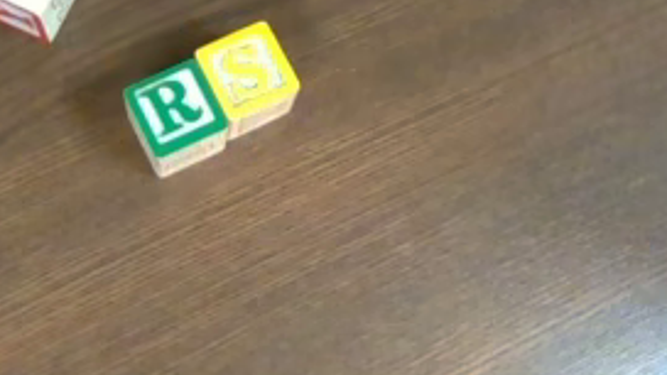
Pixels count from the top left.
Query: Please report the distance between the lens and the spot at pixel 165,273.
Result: 308 mm.
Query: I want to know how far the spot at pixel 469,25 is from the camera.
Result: 353 mm.
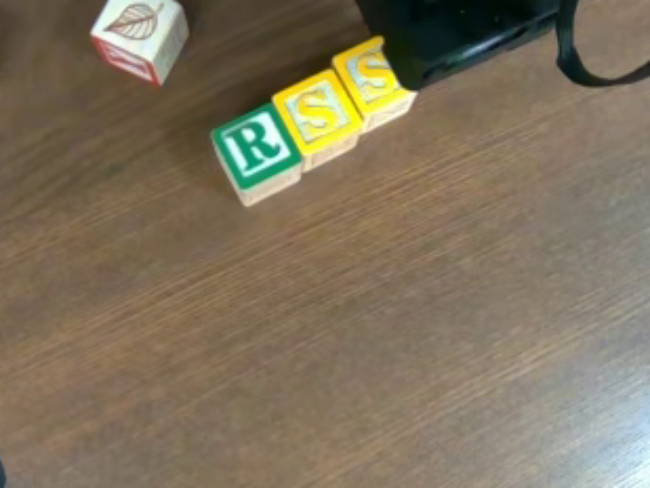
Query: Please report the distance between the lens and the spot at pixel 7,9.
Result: 328 mm.
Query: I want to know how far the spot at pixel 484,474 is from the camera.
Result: 306 mm.
